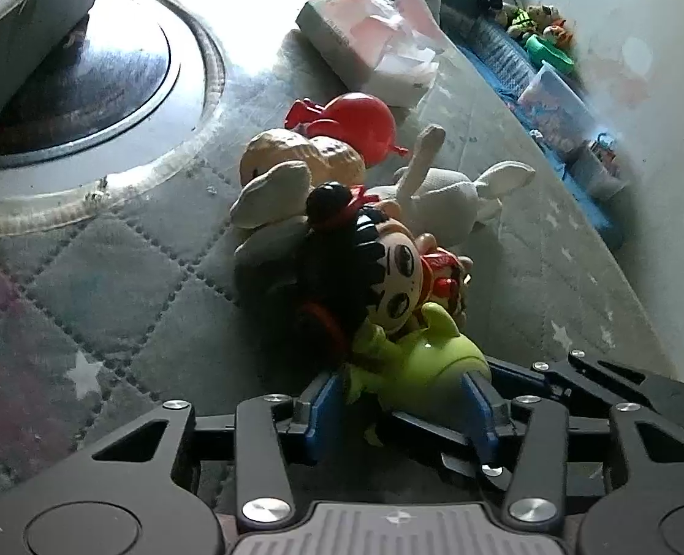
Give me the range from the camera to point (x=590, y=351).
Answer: 33.9 centimetres
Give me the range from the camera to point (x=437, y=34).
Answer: 36.4 centimetres
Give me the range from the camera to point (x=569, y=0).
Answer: 184.9 centimetres
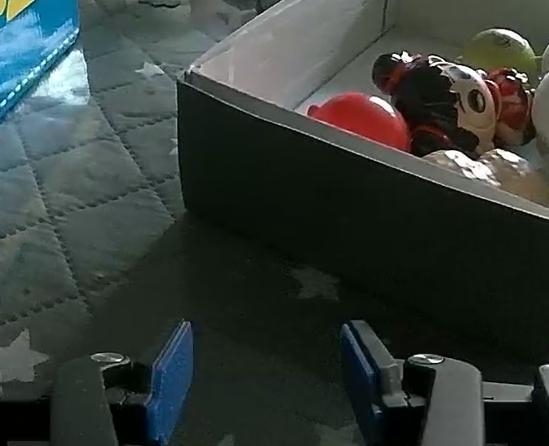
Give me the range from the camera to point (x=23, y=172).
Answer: 30.5 centimetres
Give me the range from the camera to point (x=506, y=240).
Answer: 19.7 centimetres
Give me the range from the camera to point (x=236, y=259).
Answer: 26.4 centimetres
